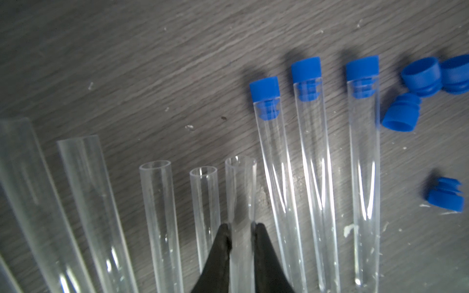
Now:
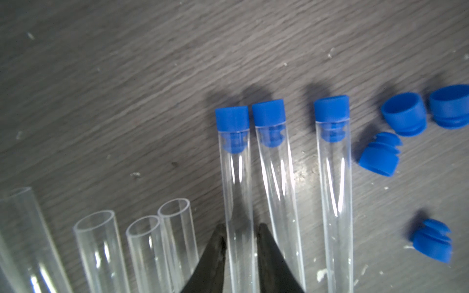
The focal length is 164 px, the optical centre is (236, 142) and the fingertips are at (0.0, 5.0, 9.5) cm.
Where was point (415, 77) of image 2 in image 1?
[428, 48]
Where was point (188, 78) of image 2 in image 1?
[241, 41]
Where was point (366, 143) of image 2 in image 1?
[388, 105]
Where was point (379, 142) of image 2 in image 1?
[401, 101]
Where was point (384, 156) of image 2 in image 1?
[407, 111]
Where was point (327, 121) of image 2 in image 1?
[358, 78]
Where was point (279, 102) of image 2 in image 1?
[316, 59]
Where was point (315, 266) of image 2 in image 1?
[342, 222]
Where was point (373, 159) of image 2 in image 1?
[397, 115]
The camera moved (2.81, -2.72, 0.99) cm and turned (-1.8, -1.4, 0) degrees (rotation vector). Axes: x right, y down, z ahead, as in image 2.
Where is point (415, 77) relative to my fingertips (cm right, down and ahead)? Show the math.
Same point in image 1: (428, 48)
Lens distortion: small
With the camera's turn undone = (428, 48) rotated by (1.8, 1.4, 0) degrees = (442, 38)
Shift in y = 38 - 77 = -39 px
Pixels from centre = 38 - 142 = -104 px
Depth = (focal length * move down - pixels from centre * move ahead) / shift = (164 * (-2.72) - (-104) * 0.99) / (-39) = (-446.08 - (-102.96)) / (-39) = -343.12 / (-39) = 8.8 cm
Right of the camera ~ 9.7 cm
Down from the camera ~ -3.3 cm
From the fingertips = (right, down, depth) - fingertips = (9.7, -3.3, 8.8) - (0.0, 5.0, 9.5) = (9.7, -8.3, -0.7) cm
Between the fingers? no
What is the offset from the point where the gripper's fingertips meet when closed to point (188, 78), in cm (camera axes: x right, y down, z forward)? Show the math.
Same point in image 1: (241, 41)
Lens distortion: small
With the camera's turn undone = (241, 41) rotated by (1.8, 1.4, 0) degrees = (245, 34)
Shift in x = 245 - 188 = 57 px
Pixels from centre = 245 - 236 = 9 px
Depth = (focal length * move right - pixels from centre * move ahead) / shift = (164 * 2.81 - 9 * 0.99) / 57 = (460.84 - 8.91) / 57 = 451.93 / 57 = 7.9 cm
Right of the camera ~ -2.3 cm
Down from the camera ~ -2.9 cm
From the fingertips = (right, down, depth) - fingertips = (-2.3, -2.9, 7.9) - (0.0, 5.0, 9.5) = (-2.3, -7.9, -1.6) cm
Between the fingers? no
